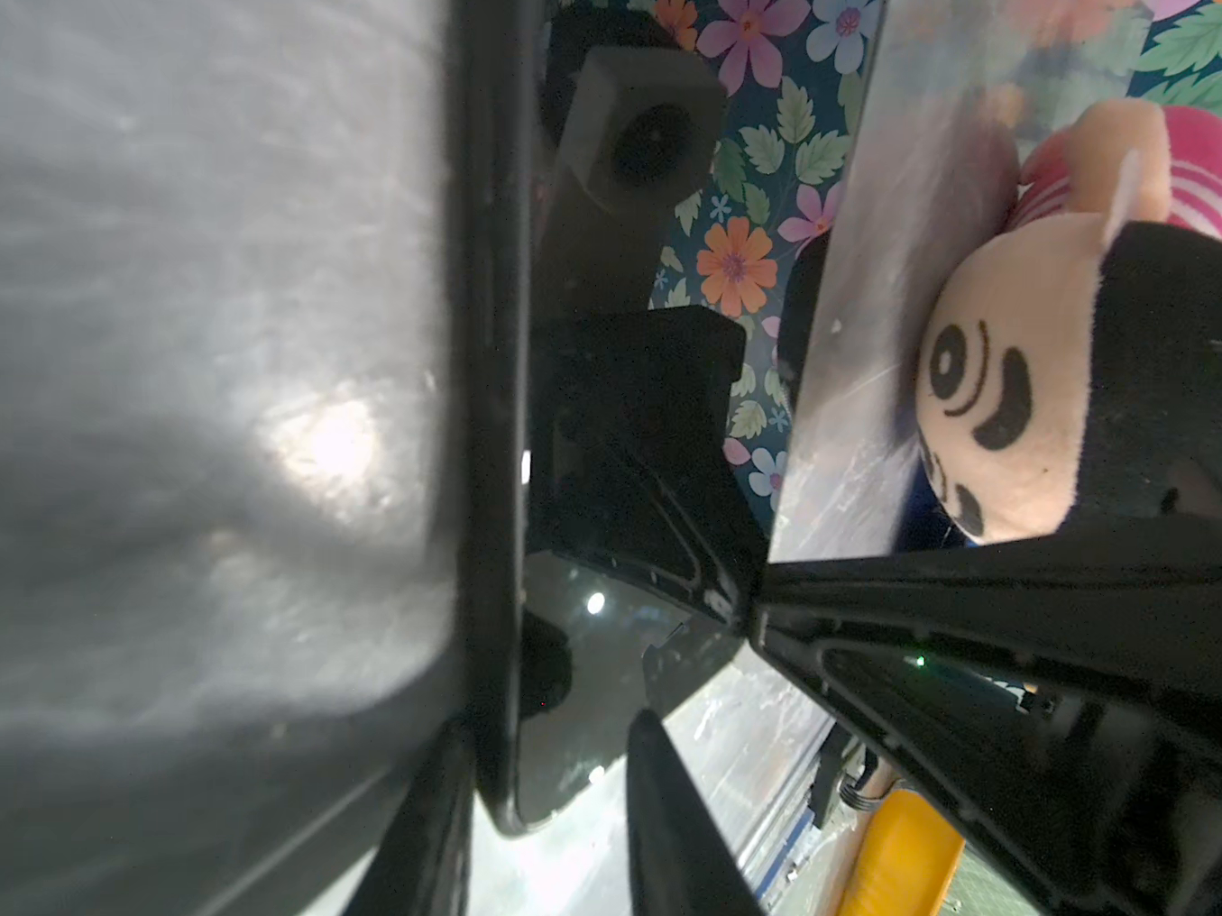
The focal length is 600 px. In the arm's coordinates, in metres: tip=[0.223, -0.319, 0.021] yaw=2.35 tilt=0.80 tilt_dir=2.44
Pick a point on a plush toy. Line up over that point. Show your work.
Plush toy: at (1123, 345)
Where the gripper would land: (523, 727)
Gap right in the image: about 0.165 m
Gap up in the image: about 0.035 m
Image right, in the arm's axes = (cos(yaw), sin(yaw)) = (cos(2.35), sin(2.35)) = (-0.703, 0.711)
Image up, in the arm's axes = (-sin(yaw), cos(yaw)) = (-0.711, -0.703)
Move = gap right * image right + gap up * image up = 0.165 * (-0.703, 0.711) + 0.035 * (-0.711, -0.703) = (-0.141, 0.093) m
Target = tip + move = (0.223, -0.319) + (-0.141, 0.093) = (0.082, -0.226) m
Length of the move = sqrt((-0.141)^2 + 0.093^2) = 0.169 m
Lined up before moving (within 0.02 m)? 0.169 >= 0.02, so no
